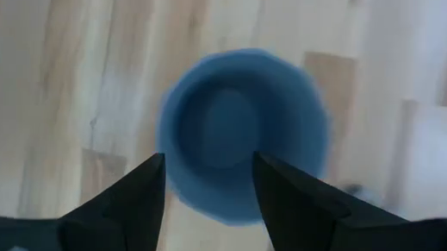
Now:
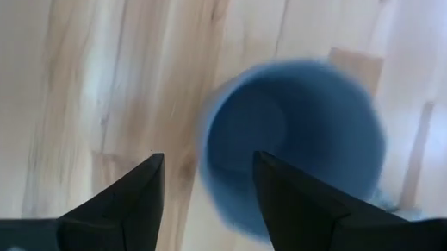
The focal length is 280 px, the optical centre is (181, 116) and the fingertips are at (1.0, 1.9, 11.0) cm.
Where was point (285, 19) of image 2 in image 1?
[259, 25]
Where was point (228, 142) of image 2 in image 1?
[208, 141]
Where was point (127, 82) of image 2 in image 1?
[114, 86]
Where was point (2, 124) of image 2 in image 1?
[2, 127]
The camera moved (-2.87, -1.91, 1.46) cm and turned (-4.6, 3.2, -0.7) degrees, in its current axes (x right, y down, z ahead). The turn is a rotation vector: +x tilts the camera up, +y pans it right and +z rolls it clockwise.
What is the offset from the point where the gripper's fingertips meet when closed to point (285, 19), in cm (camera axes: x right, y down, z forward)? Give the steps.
Same point in image 1: (259, 25)
Lens distortion: small
With the camera's turn undone = (259, 25) rotated by (4.6, -3.2, 0.7) degrees = (246, 2)
Parallax in x = 246 − 285 = -39 px
Pixels from centre = 246 − 181 = 65 px
Depth = (focal length × move right − pixels from centre × move ahead) / parallax = (280 × (-2.87) − 65 × 1.46) / (-39) = (-803.6 − 94.9) / (-39) = -898.5 / (-39) = 23.0 cm
Right of the camera = (x − centre x) × depth / focal length = (285 − 181) × 23.0 / 280 = 8.5 cm
Down from the camera = (y − centre y) × depth / focal length = (19 − 116) × 23.0 / 280 = -8.0 cm
From the fingertips = (right, down, depth) − fingertips = (8.5, -8.0, 23.0) − (1.0, 1.9, 11.0) = (7.5, -9.9, 12.0) cm
Between the fingers? no
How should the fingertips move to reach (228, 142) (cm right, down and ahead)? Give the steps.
Same point in image 1: (208, 141)
Lens distortion: small
With the camera's turn undone = (208, 141) rotated by (4.6, -3.2, 0.7) degrees = (192, 119)
Parallax in x = 192 − 228 = -36 px
Pixels from centre = 192 − 181 = 11 px
Depth = (focal length × move right − pixels from centre × move ahead) / parallax = (280 × (-2.87) − 11 × 1.46) / (-36) = (-803.6 − 16.06) / (-36) = -819.66 / (-36) = 22.8 cm
Right of the camera = (x − centre x) × depth / focal length = (228 − 181) × 22.8 / 280 = 3.8 cm
Down from the camera = (y − centre y) × depth / focal length = (142 − 116) × 22.8 / 280 = 2.1 cm
From the fingertips = (right, down, depth) − fingertips = (3.8, 2.1, 22.8) − (1.0, 1.9, 11.0) = (2.8, 0.2, 11.8) cm
Between the fingers? no
